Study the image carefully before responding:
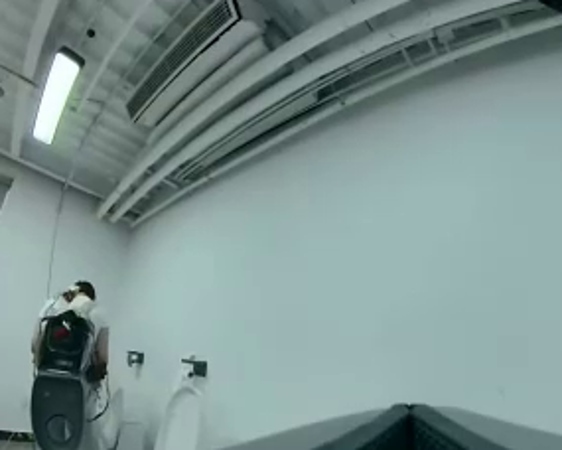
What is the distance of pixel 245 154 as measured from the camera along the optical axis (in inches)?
85.92

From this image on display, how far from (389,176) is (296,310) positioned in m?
0.77

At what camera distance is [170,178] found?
2.81 meters

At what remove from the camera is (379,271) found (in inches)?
45.00

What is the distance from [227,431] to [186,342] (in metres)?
0.73

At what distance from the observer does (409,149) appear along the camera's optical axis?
50.19 inches

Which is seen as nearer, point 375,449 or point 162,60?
point 375,449

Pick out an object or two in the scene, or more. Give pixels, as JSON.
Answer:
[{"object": "distant person", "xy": [70, 370]}]

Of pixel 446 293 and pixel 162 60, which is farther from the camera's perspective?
pixel 162 60

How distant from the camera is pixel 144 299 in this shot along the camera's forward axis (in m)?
2.86

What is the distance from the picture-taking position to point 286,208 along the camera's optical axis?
1749 millimetres

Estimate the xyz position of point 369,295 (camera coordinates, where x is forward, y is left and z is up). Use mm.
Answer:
(1136, -343, -282)

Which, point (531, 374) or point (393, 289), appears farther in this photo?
point (393, 289)

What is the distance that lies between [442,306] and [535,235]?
415 mm

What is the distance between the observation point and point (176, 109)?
6.762ft

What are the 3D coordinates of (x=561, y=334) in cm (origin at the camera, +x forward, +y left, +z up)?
(56.3, -79.0, -32.0)

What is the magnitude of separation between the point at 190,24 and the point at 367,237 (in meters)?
1.50

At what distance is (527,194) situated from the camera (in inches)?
31.45
